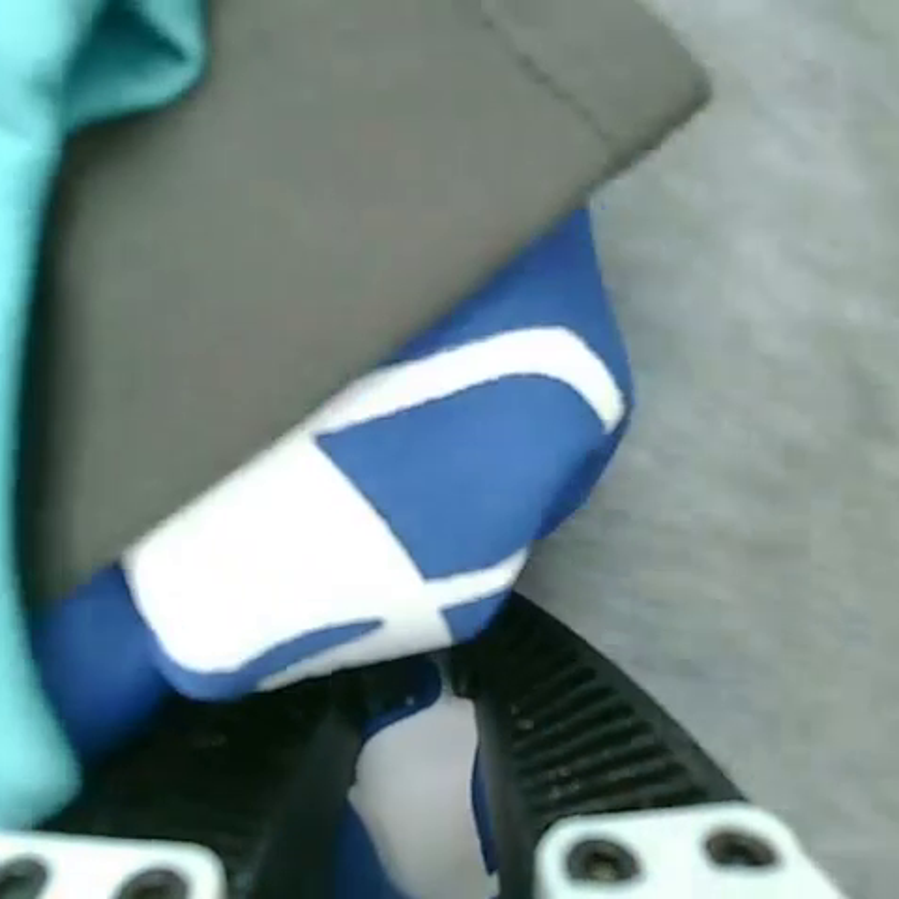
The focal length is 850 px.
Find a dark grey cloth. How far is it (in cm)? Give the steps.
Position in the image: (257, 235)
Edge pixels: (185, 101), (385, 353)
Span in the image = sqrt((385 - 185)^2 + (353 - 101)^2) = 322 px
True span ≈ 2.9 cm
Depth = focal length * true span / span in the image = 850 * 2.9 / 322 = 7.7 cm
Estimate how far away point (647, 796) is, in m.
0.081
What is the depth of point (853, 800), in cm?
13.8
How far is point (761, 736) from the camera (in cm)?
13.6
